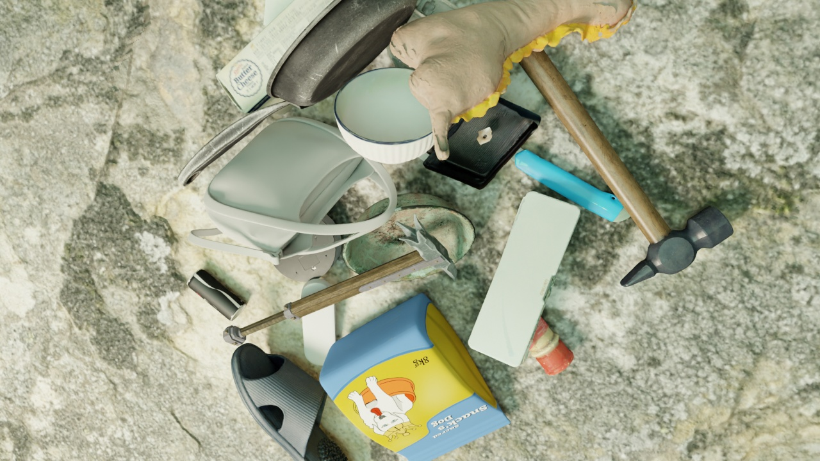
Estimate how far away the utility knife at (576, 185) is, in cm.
68.9
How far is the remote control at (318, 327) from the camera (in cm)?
78.3
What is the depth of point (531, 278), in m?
0.650
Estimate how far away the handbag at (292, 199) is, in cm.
65.7
